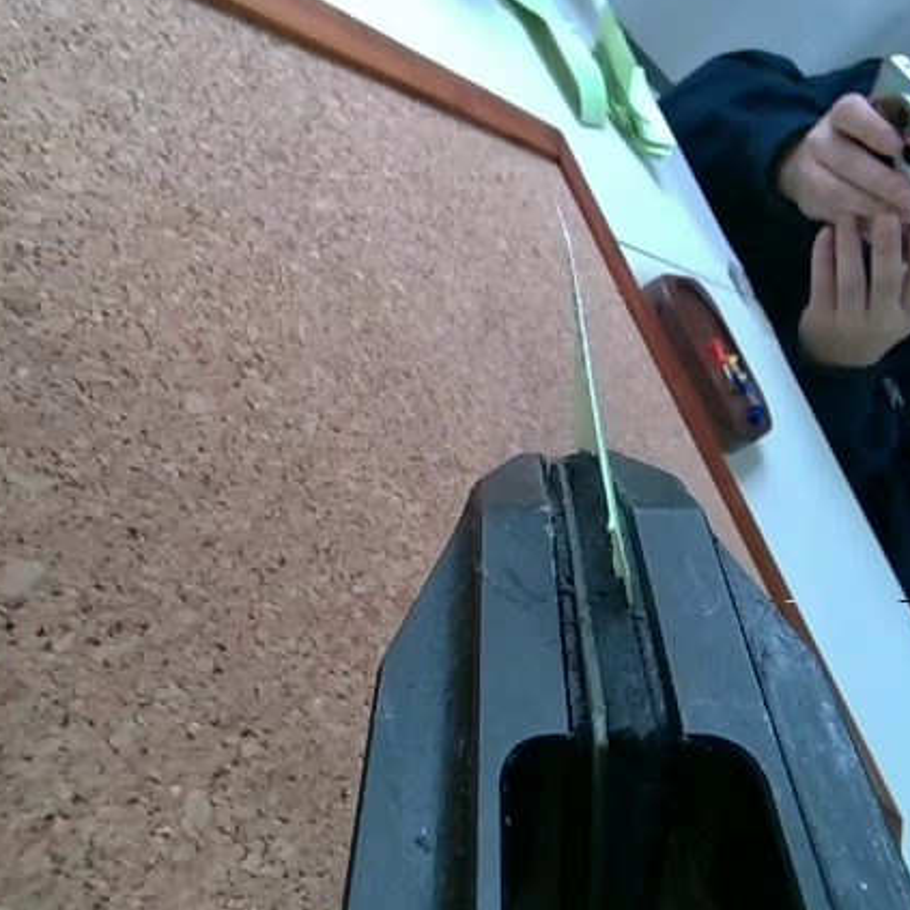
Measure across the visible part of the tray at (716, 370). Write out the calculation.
Physical span ≈ 8.7 cm
Edges: (669, 277), (752, 442)
Span in pixels = sqrt((752 - 669)^2 + (442 - 277)^2) = 185 px
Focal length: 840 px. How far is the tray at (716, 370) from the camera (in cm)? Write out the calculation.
Depth = focal length * physical span / span in pixels = 840 * 8.7 / 185 = 39.5 cm
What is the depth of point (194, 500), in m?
0.12
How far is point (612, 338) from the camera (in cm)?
30.5
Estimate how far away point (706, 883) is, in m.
0.06
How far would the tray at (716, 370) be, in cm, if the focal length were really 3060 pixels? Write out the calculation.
Depth = focal length * physical span / span in pixels = 3060 * 8.7 / 185 = 143.9 cm
